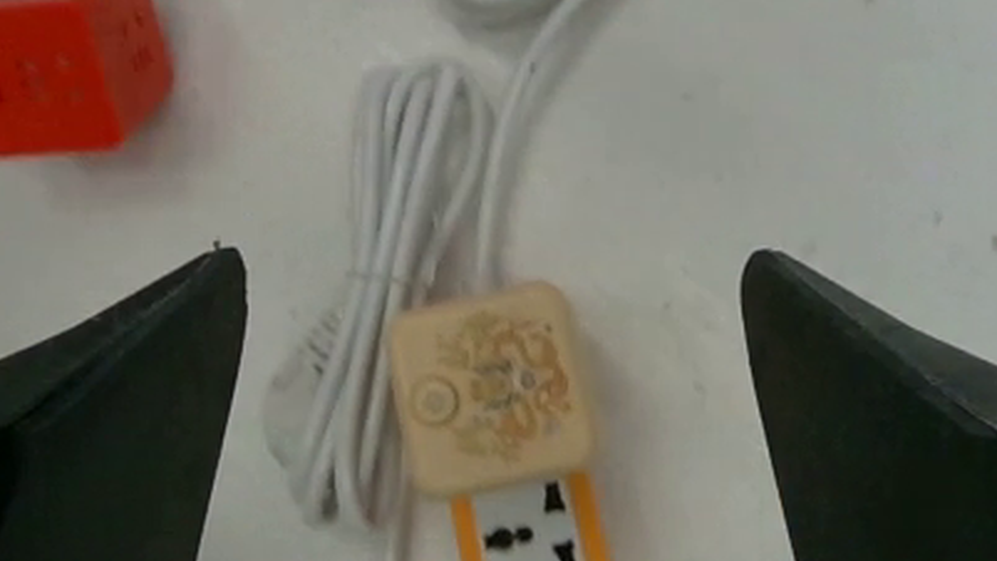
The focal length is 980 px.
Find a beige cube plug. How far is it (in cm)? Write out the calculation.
Position in the image: (489, 378)
Opposite edges: (473, 298), (507, 481)
Size in pixels = √((507 - 473)² + (481 - 298)²) = 186 px
Physical size ≈ 5.3 cm
Depth = focal length × physical size / size in pixels = 980 × 5.3 / 186 = 27.9 cm
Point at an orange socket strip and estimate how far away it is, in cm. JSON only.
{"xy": [534, 549], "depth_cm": 32.9}
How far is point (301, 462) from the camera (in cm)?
33.9
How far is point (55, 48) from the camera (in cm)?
34.3
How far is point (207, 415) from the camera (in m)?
0.130
